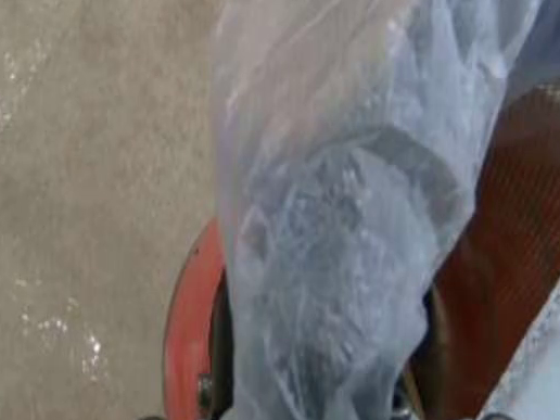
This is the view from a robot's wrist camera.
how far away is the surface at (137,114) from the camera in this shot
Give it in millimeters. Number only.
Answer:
507
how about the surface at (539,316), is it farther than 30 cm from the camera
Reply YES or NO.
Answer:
NO
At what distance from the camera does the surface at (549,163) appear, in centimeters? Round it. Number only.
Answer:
14
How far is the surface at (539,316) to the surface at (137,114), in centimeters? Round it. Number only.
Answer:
43
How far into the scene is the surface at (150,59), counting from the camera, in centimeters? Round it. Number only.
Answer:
53
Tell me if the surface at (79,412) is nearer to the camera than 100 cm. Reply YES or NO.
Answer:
YES
